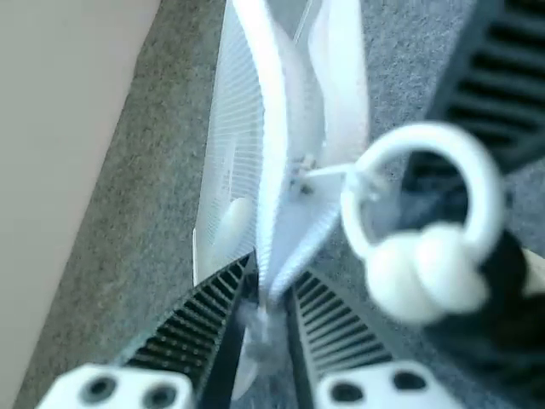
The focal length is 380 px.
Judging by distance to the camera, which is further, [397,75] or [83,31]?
[83,31]

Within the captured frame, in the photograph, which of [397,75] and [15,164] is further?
[15,164]

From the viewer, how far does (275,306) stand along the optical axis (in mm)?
118

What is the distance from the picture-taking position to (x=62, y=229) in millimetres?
448

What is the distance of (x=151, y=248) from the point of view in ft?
1.177

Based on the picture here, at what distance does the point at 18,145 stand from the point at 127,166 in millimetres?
109

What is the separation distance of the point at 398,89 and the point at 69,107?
0.364 m

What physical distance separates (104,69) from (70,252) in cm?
22.1

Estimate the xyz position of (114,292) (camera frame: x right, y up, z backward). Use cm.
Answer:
(-15.0, -8.3, -36.9)

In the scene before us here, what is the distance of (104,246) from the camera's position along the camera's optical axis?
15.98 inches

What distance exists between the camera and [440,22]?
9.84 inches

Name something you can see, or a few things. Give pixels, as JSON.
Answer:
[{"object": "ball", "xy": [443, 271]}]

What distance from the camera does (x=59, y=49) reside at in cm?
42.2

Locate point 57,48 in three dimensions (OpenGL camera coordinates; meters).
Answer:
(-0.234, 0.171, -0.420)

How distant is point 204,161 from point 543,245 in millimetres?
262

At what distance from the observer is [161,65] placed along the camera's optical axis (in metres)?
0.460

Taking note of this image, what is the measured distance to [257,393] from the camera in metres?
0.245
